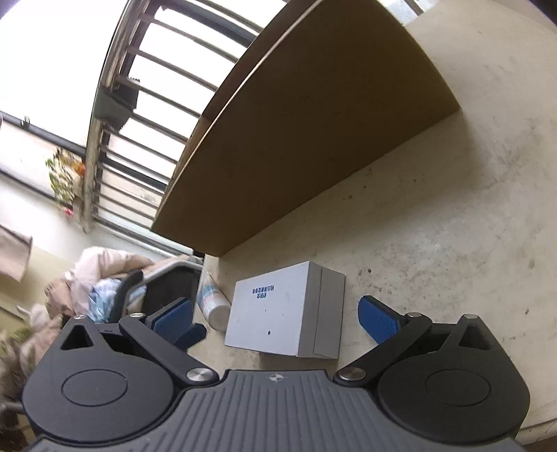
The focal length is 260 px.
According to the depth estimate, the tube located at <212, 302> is 11 inches from the camera.
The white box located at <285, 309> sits 6 inches from the camera.
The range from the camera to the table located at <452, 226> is 5 inches.
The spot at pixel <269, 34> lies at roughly 12 inches from the camera.
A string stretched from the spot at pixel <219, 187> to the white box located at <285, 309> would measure 6 inches.
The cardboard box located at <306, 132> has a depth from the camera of 7 inches.
